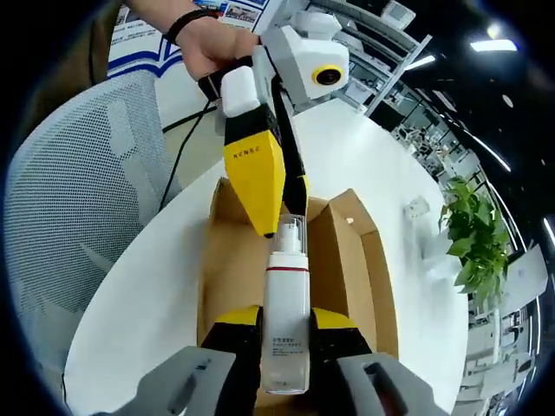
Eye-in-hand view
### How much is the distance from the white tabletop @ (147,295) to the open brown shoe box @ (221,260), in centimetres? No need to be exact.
12 cm

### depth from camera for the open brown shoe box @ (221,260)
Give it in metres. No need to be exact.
0.24 m

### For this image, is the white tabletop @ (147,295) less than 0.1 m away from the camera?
no

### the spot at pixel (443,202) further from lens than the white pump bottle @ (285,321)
yes

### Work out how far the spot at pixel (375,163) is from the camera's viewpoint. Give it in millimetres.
650 mm

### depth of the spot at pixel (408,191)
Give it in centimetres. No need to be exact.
68 cm

